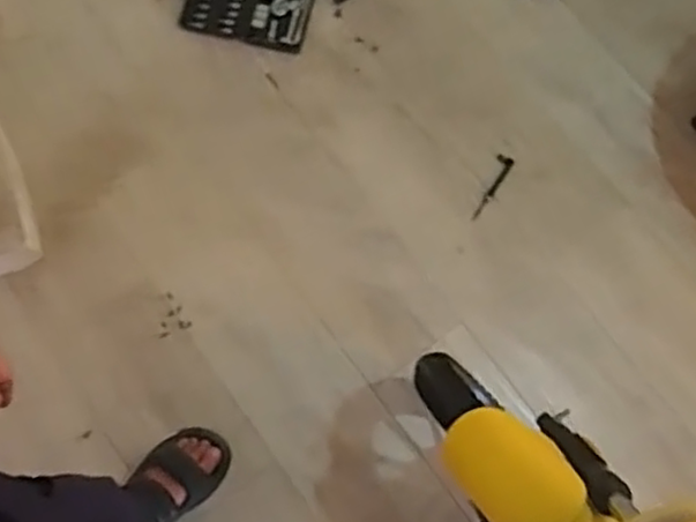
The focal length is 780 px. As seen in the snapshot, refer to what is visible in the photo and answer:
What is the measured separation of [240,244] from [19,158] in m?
0.407

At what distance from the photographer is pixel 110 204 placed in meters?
1.375

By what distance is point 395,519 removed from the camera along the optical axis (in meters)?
1.274

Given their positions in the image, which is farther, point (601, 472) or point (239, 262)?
point (239, 262)

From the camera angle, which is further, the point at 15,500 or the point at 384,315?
the point at 384,315

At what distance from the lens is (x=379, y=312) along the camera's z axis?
1.362 meters

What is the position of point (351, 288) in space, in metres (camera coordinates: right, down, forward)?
(0.006, 0.047, 1.372)

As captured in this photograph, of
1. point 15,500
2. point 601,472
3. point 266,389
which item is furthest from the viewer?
point 266,389

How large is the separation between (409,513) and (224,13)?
96.3 centimetres

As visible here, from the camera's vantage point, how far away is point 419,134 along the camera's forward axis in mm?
1449

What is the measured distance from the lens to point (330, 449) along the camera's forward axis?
131.0cm

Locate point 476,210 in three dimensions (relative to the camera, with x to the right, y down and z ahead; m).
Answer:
(0.231, -0.091, 1.406)

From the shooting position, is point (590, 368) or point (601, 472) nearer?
point (601, 472)

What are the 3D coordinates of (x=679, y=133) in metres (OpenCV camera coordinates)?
(0.624, -0.240, 1.458)

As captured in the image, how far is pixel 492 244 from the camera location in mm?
1390

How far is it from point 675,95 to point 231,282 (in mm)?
909

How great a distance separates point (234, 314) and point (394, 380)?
11.60 inches

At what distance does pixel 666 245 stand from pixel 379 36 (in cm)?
66.3

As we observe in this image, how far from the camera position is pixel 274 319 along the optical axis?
135.4 cm

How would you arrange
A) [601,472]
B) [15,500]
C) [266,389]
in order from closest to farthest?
[15,500] → [601,472] → [266,389]

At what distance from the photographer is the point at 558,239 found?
139.1 centimetres

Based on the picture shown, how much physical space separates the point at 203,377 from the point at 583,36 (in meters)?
0.961

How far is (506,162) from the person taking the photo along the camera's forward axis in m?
1.437
